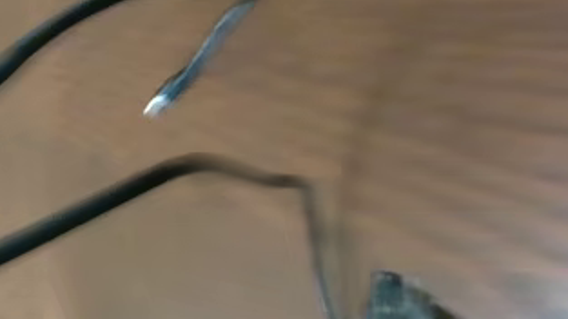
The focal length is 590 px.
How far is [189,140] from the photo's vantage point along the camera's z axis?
1.128ft

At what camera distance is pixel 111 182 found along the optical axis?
1.376 feet

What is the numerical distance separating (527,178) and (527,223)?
1.5cm

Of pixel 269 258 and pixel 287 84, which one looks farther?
pixel 269 258

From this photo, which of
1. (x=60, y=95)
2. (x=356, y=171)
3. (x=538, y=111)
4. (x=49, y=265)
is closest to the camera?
(x=538, y=111)

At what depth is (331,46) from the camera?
0.262 m

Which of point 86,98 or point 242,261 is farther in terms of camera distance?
point 86,98

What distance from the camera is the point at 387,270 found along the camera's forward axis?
0.846 ft

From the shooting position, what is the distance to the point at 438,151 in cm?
23.4

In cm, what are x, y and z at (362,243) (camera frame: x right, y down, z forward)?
(3.1, 3.6, 26.5)

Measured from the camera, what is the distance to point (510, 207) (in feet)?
0.716

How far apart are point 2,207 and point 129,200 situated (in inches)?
11.53

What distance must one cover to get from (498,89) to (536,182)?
1.28 inches

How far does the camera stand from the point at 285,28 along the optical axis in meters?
0.278

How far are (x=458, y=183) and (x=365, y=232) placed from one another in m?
0.048

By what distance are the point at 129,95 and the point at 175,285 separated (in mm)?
129

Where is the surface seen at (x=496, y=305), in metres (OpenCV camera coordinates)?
(0.072, 0.050, 0.227)

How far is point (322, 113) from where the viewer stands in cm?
27.0

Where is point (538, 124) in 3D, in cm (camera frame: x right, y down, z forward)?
(7.9, -1.2, 20.8)

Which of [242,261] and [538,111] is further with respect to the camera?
[242,261]

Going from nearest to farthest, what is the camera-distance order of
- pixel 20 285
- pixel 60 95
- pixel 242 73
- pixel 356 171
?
1. pixel 356 171
2. pixel 242 73
3. pixel 60 95
4. pixel 20 285

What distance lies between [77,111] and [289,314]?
0.247m

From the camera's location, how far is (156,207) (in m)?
0.378
